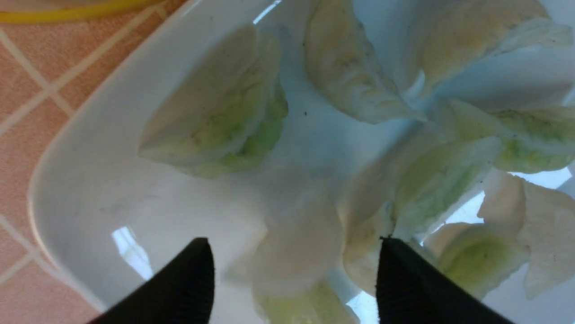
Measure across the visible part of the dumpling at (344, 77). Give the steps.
True size ~ 2.2 cm
Endpoints: (321, 92), (376, 57)
Apparent size = sqrt((376 - 321)**2 + (92 - 57)**2) = 65 px
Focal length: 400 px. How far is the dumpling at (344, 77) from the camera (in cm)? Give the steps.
Depth = focal length * true size / apparent size = 400 * 2.2 / 65 = 13.5 cm
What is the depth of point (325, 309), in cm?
13.9
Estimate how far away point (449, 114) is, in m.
0.14
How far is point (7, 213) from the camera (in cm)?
14.3
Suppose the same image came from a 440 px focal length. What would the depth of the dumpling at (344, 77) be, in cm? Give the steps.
Depth = focal length * true size / apparent size = 440 * 2.2 / 65 = 14.9 cm
